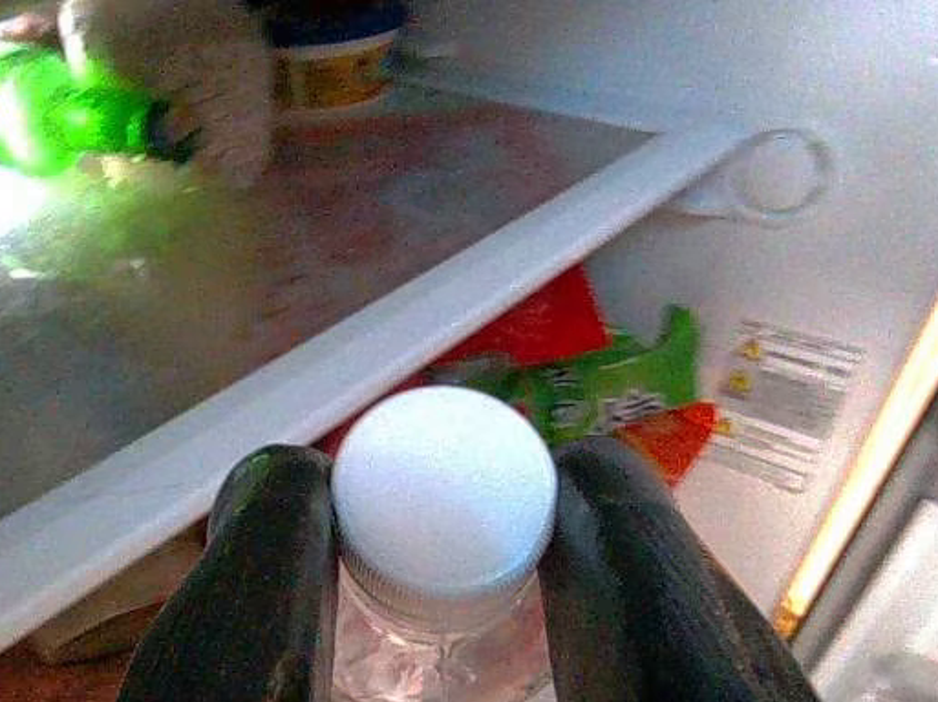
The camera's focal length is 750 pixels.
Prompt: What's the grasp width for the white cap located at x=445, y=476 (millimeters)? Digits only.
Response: 26

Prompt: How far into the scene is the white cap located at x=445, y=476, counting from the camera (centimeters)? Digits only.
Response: 9.2

